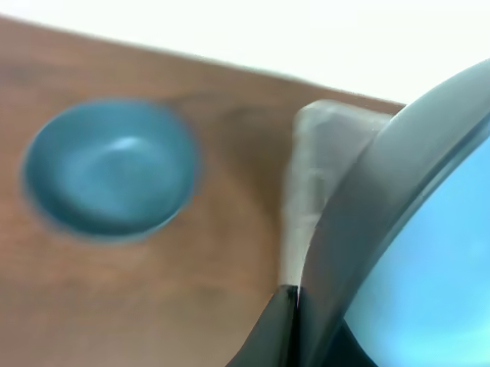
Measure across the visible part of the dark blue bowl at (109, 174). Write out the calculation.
Actual size ≈ 15.9 cm
Edges: (95, 236), (126, 100)
Size in pixels = √((126 − 95)² + (236 − 100)²) = 139 px
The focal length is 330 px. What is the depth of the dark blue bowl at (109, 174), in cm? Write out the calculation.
Depth = focal length × actual size ÷ size in pixels = 330 × 15.9 ÷ 139 = 37.7 cm
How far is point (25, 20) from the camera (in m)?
0.46
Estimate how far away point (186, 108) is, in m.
0.48
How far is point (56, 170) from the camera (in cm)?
36.7
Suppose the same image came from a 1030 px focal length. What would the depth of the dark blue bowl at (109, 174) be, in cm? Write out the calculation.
Depth = focal length × actual size ÷ size in pixels = 1030 × 15.9 ÷ 139 = 117.8 cm
